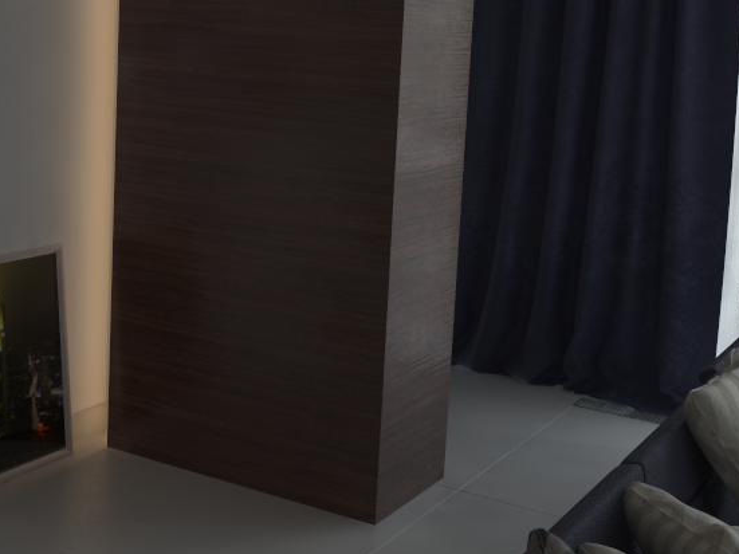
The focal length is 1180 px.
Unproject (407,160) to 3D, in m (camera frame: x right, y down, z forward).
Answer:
(0.11, -0.34, 3.40)

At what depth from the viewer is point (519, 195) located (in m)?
4.90

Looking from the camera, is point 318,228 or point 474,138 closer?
point 318,228

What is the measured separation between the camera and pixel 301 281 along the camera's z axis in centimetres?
357

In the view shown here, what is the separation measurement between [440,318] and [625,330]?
133 cm

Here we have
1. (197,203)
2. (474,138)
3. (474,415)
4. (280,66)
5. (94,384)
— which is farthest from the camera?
(474,138)

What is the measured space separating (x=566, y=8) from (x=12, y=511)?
277cm

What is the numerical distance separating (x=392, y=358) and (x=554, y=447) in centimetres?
105

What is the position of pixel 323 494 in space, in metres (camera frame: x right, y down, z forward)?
(-0.14, 0.65, 3.66)

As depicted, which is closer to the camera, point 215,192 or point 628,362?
point 215,192

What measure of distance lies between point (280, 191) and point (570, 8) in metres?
1.72

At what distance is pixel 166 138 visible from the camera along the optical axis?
374 cm

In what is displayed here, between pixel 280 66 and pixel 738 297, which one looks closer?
pixel 280 66

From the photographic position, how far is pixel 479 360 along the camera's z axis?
16.7 ft

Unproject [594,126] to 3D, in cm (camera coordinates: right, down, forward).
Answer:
(92, -61, 478)

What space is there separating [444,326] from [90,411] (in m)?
1.28

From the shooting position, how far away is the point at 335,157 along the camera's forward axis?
3440 millimetres

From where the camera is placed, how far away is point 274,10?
347cm

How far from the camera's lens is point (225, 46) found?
11.7 feet

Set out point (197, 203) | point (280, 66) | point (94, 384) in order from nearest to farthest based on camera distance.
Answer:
point (280, 66) → point (197, 203) → point (94, 384)

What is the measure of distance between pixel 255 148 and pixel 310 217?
0.28 m

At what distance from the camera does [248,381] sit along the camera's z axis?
12.2ft

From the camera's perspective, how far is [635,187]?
4667 millimetres
